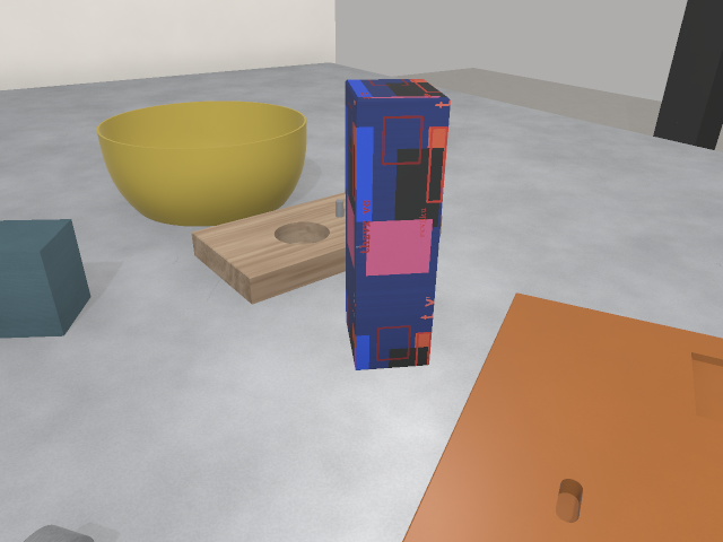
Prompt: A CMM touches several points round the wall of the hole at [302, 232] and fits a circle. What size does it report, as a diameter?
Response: about 3 cm

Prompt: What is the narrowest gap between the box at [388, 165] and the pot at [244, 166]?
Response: about 12 cm

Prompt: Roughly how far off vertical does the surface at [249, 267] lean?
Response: about 89 degrees

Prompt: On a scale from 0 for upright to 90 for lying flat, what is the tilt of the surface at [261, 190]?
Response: about 16 degrees

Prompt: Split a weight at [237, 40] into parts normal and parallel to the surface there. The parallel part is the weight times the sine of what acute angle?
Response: about 90 degrees

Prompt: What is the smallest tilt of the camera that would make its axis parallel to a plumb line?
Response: about 62 degrees

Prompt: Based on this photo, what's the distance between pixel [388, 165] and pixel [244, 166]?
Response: about 17 cm

